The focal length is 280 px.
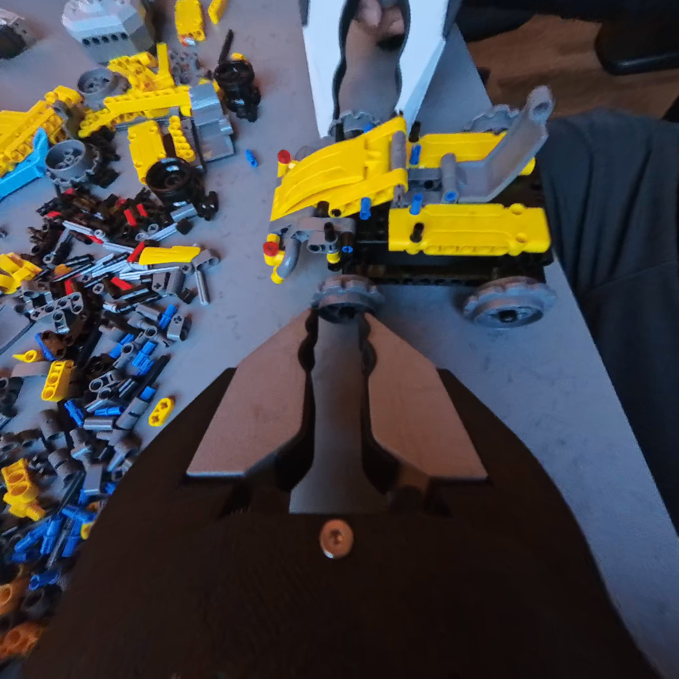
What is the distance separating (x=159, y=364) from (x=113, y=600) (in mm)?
140

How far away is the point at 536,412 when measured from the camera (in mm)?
145

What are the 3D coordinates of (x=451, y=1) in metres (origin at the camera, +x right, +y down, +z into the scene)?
(0.059, -0.178, 0.151)

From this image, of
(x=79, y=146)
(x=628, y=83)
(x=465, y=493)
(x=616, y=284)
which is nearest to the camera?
(x=465, y=493)

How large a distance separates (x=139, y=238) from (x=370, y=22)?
0.713 ft

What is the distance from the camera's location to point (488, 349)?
6.16 inches

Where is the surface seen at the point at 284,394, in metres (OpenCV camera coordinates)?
(-0.016, 0.016, 0.084)

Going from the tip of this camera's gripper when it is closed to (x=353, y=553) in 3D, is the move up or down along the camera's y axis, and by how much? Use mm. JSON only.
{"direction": "down", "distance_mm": 51}

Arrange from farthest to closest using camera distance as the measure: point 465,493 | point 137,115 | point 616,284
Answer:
point 616,284, point 137,115, point 465,493

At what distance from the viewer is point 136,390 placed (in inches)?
6.20

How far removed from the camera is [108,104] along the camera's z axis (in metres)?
0.222

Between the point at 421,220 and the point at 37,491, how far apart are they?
0.761 ft

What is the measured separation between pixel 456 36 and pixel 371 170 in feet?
0.740

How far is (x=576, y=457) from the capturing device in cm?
13.7

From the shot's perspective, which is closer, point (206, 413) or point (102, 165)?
point (206, 413)

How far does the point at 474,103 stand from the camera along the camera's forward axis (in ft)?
0.708

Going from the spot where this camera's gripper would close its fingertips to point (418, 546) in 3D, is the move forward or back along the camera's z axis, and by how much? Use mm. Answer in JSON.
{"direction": "back", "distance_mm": 104}

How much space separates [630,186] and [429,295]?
295 millimetres

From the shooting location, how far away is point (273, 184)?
0.672 ft

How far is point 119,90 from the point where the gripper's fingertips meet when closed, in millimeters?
267

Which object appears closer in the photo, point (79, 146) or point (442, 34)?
point (442, 34)

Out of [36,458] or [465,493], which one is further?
[36,458]

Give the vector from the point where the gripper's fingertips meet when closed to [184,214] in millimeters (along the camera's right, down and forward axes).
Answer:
(-105, -70, 41)

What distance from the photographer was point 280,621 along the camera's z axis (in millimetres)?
41

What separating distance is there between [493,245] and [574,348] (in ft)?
0.251

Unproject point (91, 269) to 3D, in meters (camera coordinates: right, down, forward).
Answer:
(-0.163, -0.046, 0.186)

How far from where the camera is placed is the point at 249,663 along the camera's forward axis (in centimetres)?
3.8
